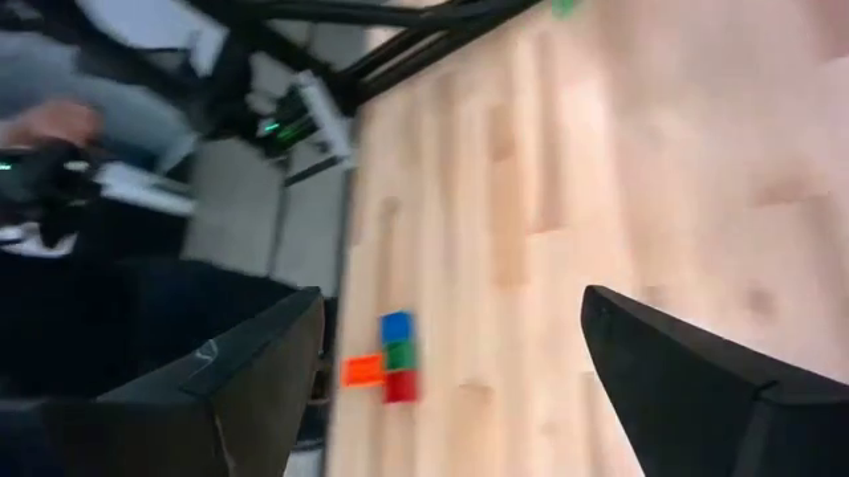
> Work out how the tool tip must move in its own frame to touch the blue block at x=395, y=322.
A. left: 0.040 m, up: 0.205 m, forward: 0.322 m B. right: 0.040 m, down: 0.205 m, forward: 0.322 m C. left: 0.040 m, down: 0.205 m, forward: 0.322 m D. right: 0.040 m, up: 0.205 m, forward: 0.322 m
C.
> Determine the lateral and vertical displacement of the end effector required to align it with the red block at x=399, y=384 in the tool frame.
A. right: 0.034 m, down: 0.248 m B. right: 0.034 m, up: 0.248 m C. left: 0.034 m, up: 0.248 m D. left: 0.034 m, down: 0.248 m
D.
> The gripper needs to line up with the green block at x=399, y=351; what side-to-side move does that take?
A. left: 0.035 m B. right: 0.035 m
A.
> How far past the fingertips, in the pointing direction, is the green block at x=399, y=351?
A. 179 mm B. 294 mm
B.
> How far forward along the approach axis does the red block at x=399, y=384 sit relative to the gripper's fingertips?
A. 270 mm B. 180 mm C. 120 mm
A.
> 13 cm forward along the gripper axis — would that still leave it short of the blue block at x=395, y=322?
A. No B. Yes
B.
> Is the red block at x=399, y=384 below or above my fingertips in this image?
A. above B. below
B.
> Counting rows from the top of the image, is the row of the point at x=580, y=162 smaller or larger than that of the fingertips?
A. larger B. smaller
B.
